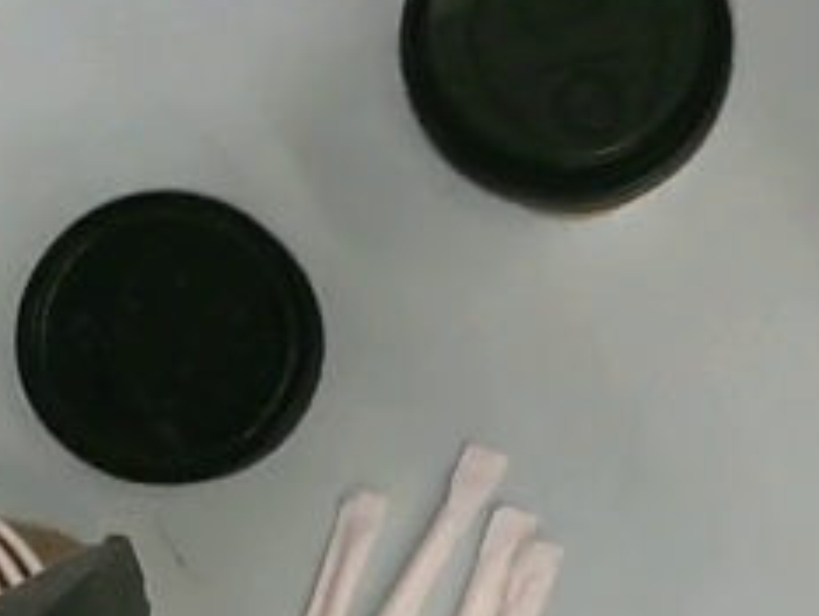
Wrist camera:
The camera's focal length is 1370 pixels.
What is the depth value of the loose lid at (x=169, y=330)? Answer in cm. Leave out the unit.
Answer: 42.7
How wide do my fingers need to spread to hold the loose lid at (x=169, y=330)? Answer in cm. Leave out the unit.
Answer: 9.1
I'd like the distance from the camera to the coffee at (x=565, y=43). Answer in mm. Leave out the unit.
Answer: 348
